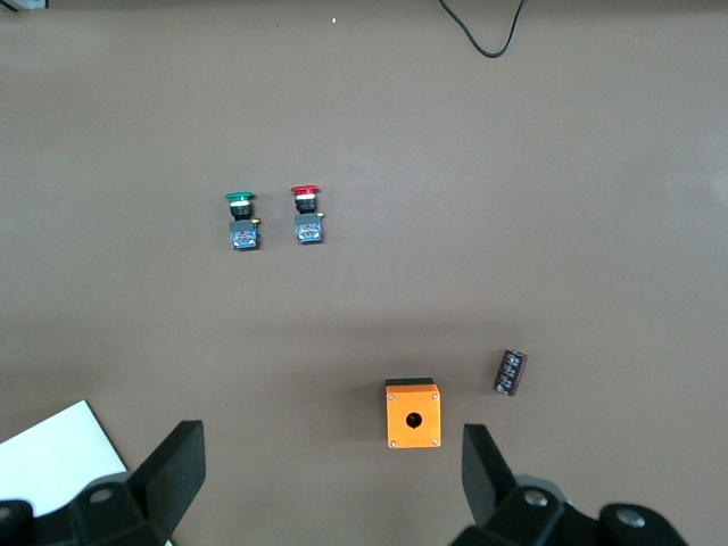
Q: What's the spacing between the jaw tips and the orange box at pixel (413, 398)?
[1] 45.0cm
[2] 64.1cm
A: [1] 45.0cm
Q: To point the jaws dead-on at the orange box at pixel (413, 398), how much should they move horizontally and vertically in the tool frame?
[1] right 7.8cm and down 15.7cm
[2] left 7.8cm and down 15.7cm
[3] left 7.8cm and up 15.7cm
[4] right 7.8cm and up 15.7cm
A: [1] right 7.8cm and down 15.7cm
